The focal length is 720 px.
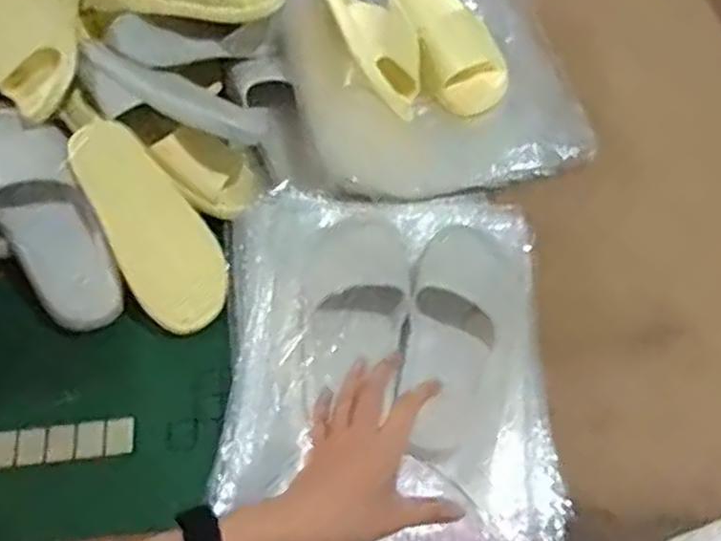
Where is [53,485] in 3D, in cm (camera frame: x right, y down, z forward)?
(-31.2, 21.9, 72.0)

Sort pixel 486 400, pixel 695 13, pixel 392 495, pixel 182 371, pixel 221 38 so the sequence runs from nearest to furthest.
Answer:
pixel 392 495
pixel 486 400
pixel 182 371
pixel 221 38
pixel 695 13

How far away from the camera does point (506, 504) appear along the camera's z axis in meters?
0.647

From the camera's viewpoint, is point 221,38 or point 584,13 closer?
point 221,38

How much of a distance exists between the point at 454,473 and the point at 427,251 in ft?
0.830

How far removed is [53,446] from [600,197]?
81.9 centimetres

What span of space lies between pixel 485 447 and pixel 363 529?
0.257 meters

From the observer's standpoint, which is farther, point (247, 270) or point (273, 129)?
point (273, 129)

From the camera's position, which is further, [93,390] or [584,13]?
[584,13]

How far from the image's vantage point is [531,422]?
706mm

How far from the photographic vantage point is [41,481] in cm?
72.1

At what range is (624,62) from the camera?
104.5 cm

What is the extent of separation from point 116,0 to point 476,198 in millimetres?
480

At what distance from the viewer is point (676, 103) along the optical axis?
3.388 feet

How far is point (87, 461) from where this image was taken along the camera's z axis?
0.726 meters

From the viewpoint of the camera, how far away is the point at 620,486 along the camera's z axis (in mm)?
715

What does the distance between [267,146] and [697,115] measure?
0.601 metres

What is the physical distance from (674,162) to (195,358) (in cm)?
72.7

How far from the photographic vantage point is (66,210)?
0.800m

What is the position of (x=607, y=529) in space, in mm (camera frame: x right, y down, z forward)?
(253, 264, 708)

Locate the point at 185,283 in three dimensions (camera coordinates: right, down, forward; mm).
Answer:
(-192, 16, 798)

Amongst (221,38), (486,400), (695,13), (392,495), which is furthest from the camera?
(695,13)

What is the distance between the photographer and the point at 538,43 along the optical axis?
991 mm
